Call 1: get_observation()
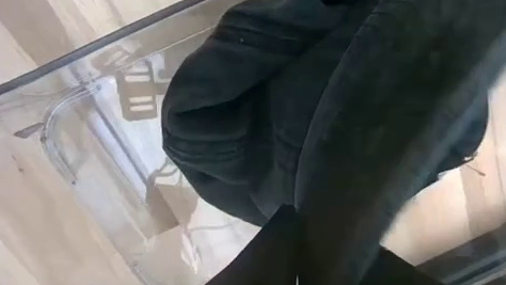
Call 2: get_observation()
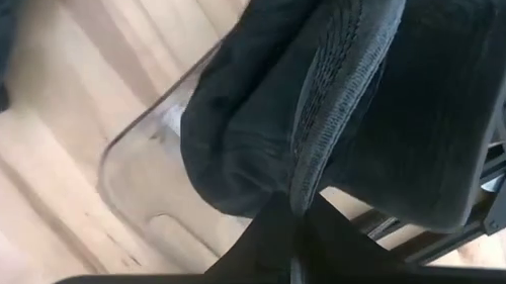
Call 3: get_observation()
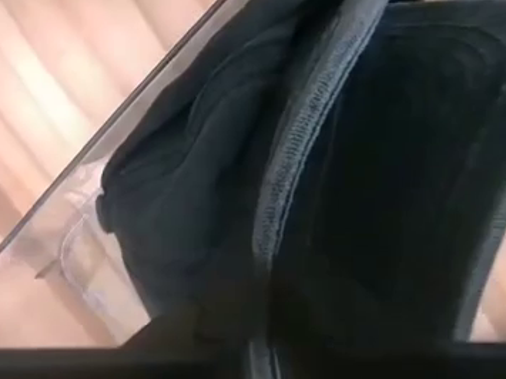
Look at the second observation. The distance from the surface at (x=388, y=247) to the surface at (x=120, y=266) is 266 millimeters.
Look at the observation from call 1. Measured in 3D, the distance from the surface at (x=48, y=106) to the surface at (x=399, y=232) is 236 millimeters.
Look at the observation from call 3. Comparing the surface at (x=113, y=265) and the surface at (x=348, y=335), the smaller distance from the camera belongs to the surface at (x=348, y=335).
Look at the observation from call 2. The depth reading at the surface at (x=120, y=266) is 311 millimeters.
